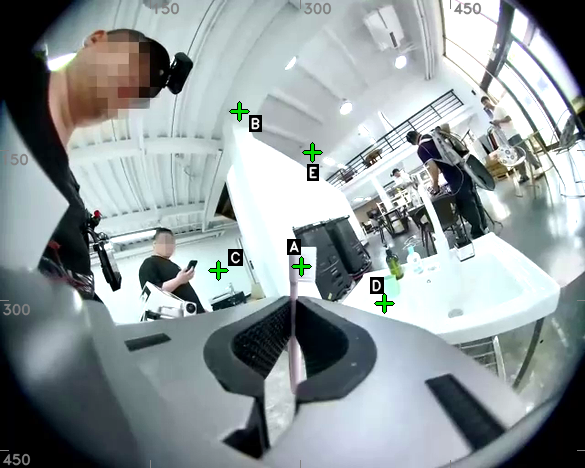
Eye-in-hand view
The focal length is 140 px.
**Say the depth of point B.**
Depth: 1.13 metres.

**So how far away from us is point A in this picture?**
Estimated at 0.11 metres.

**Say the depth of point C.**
3.49 metres from the camera.

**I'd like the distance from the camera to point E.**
5.86 metres from the camera.

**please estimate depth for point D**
0.49 metres or so.

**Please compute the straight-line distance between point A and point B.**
Approximately 1.75 metres.

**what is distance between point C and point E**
Around 6.07 metres, point to point.

